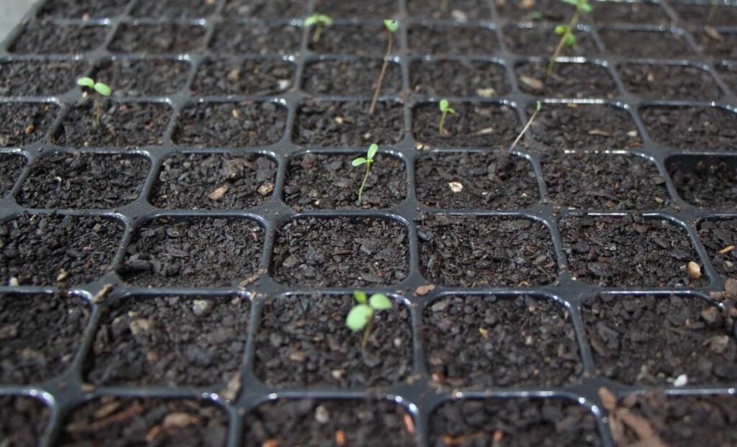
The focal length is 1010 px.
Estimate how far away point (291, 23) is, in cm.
36.4
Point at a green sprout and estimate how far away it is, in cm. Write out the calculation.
Pixel: (389, 42)
Edge pixels: (371, 114), (394, 20)
Span in pixels = sqrt((394 - 371)**2 + (114 - 20)**2) = 97 px
Real span ~ 3.1 cm
Depth = focal length * real span / span in pixels = 1010 * 3.1 / 97 = 32.3 cm
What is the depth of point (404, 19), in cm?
36.9
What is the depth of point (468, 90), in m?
0.33
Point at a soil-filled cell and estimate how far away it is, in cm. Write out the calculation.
Pixel: (170, 341)
Edge pixels: (88, 355), (247, 330)
Span in pixels = sqrt((247 - 88)**2 + (355 - 330)**2) = 161 px
Real span ~ 3.9 cm
Depth = focal length * real span / span in pixels = 1010 * 3.9 / 161 = 24.5 cm
